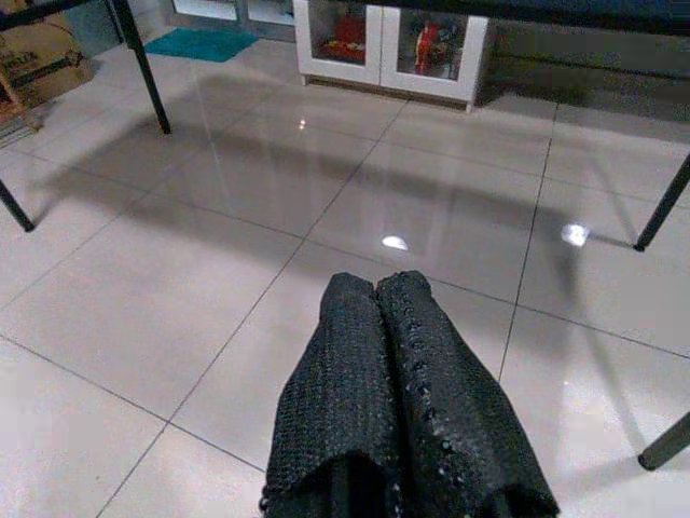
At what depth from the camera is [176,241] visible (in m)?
1.165

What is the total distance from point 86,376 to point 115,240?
1.353 feet

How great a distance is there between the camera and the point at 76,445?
2.639 ft

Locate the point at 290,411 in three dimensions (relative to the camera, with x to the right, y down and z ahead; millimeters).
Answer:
(-8, 22, 62)

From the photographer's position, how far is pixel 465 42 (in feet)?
4.700

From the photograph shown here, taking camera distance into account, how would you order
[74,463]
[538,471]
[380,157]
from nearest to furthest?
[538,471] → [74,463] → [380,157]

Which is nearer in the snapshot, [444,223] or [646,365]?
[646,365]

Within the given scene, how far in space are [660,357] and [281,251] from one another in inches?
34.34

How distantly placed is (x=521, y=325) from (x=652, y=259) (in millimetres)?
418

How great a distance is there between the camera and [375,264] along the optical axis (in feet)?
3.554

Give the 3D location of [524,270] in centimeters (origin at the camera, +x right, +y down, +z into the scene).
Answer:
(44.0, 4.0, 105.6)

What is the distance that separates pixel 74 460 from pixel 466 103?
155.4 cm

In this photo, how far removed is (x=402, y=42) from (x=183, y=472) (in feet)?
4.789

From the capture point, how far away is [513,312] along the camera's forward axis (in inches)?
38.42

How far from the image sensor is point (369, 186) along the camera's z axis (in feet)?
4.286

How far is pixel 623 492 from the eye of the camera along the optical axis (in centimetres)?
73.0

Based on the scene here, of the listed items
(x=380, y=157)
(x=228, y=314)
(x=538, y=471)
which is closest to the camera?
(x=538, y=471)

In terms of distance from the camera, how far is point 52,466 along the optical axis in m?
0.780

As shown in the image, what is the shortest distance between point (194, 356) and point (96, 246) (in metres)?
0.481

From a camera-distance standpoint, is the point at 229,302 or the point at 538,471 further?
the point at 229,302

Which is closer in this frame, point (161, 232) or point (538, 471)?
point (538, 471)

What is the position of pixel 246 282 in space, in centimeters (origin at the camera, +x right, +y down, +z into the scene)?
(-23.6, 6.9, 105.7)

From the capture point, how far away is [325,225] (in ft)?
3.909
